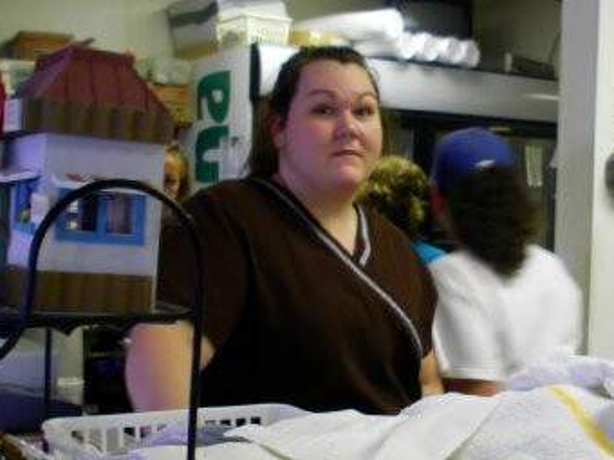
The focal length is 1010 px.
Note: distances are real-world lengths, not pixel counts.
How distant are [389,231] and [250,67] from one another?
76.8 inches

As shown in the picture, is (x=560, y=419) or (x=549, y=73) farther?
(x=549, y=73)

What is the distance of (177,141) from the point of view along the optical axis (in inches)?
166

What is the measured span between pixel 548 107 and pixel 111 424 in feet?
10.9

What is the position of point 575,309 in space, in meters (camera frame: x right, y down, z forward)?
(0.56, 0.17, 2.07)

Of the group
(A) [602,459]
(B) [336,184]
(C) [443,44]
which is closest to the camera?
(A) [602,459]

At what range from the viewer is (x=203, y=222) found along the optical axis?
1596mm

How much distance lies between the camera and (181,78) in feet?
13.5

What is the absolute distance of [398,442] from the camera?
98cm

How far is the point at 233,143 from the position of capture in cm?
375

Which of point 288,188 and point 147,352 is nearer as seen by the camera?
point 147,352

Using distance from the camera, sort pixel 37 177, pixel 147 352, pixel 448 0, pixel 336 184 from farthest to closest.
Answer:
pixel 448 0, pixel 336 184, pixel 147 352, pixel 37 177

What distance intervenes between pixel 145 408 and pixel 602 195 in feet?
4.31

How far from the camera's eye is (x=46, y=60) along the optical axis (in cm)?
87

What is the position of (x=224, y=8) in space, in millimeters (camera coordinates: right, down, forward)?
(-312, -855, 3990)

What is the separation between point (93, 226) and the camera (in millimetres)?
817

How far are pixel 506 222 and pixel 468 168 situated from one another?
169 millimetres

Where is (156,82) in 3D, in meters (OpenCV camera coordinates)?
(-0.59, -0.58, 4.07)

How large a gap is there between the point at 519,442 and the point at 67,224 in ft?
1.59

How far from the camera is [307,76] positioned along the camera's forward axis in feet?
5.71

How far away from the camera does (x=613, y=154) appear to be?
91.1 inches

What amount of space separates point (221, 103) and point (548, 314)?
7.02 feet

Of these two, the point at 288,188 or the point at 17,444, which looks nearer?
the point at 17,444
